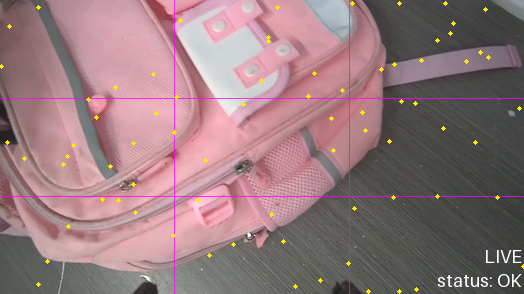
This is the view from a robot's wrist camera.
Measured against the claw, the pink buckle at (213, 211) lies left.
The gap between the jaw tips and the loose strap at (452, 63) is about 35.3 centimeters.
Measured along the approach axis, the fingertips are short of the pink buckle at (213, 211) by 11.1 centimeters.
